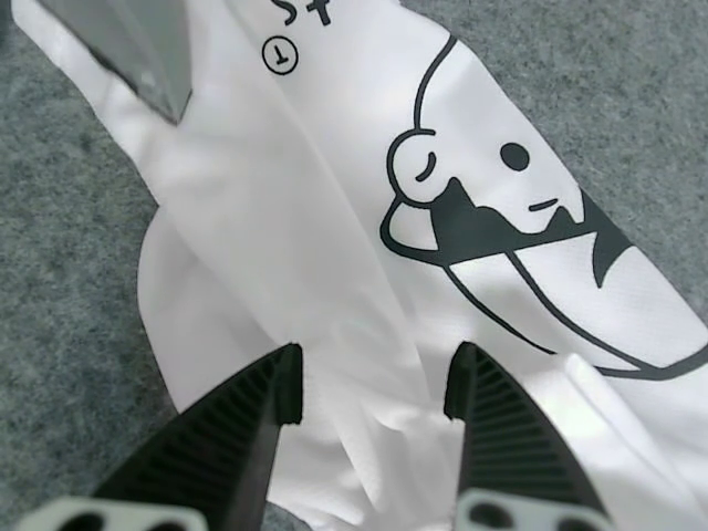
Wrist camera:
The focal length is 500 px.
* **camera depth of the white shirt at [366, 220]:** 15.3 cm
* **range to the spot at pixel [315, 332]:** 14.3 cm
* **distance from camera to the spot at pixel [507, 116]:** 16.8 cm
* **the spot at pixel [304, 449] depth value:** 13.8 cm
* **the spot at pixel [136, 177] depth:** 15.8 cm
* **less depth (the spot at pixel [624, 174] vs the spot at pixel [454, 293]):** the spot at pixel [454, 293]
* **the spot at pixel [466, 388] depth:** 11.1 cm
